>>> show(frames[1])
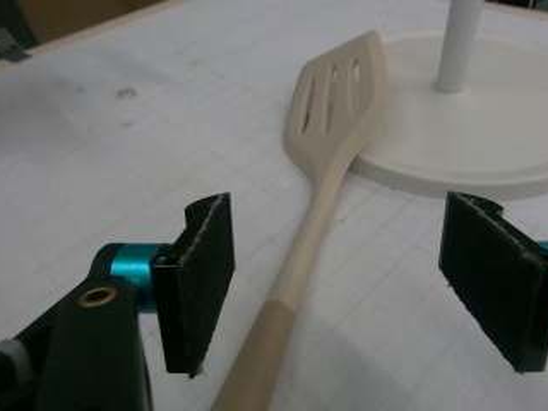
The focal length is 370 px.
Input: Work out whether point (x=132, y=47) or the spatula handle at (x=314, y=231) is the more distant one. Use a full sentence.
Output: Of the two, point (x=132, y=47) and the spatula handle at (x=314, y=231), the farther is point (x=132, y=47).
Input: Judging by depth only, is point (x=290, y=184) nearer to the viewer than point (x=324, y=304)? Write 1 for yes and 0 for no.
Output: 0
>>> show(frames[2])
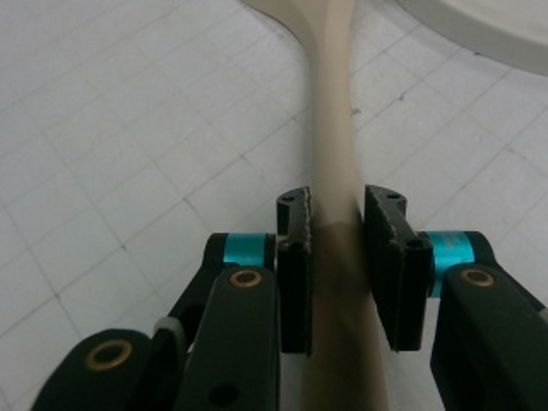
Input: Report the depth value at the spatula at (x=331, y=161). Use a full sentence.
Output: The spatula at (x=331, y=161) sits 0.105 meters from the camera.
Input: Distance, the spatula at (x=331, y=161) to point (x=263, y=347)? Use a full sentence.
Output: The vector from the spatula at (x=331, y=161) to point (x=263, y=347) has a length of 0.066 meters.
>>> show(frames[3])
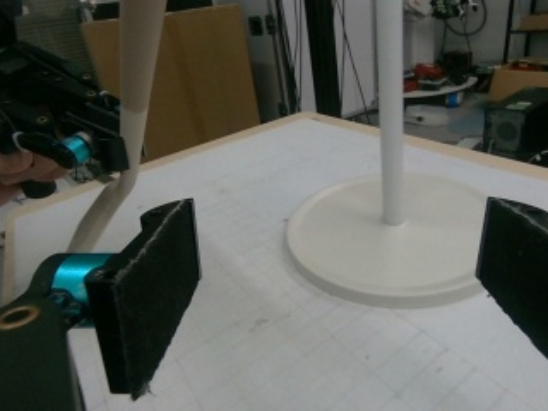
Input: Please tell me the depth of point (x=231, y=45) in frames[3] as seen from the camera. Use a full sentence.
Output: The range from the camera to point (x=231, y=45) in frames[3] is 1.988 meters.
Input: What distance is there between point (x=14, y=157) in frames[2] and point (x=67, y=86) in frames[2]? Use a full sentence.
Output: Point (x=67, y=86) in frames[2] lies at a distance from point (x=14, y=157) in frames[2] of about 0.034 meters.
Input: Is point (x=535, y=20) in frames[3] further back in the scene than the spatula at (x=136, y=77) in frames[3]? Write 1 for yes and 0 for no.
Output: 1
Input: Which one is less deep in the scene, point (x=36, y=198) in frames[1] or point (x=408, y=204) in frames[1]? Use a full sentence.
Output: Of point (x=36, y=198) in frames[1] and point (x=408, y=204) in frames[1], nearest the camera position is point (x=408, y=204) in frames[1].
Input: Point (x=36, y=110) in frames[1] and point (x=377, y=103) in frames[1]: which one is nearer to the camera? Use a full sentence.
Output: Of point (x=36, y=110) in frames[1] and point (x=377, y=103) in frames[1], the shallower in depth is point (x=377, y=103) in frames[1].
